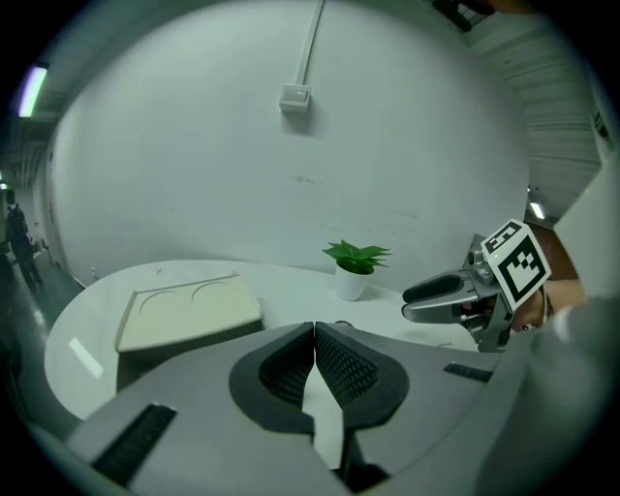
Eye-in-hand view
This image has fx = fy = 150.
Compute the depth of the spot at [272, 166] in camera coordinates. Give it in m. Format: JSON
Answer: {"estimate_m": 0.422}
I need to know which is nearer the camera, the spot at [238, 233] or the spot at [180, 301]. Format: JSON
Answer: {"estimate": "spot at [180, 301]"}
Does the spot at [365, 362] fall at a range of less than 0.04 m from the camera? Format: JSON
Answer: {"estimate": false}
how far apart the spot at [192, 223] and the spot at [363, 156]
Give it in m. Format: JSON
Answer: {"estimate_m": 0.667}
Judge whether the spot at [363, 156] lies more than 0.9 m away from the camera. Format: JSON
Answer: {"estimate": false}
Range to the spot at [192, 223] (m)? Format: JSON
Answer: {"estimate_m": 0.464}
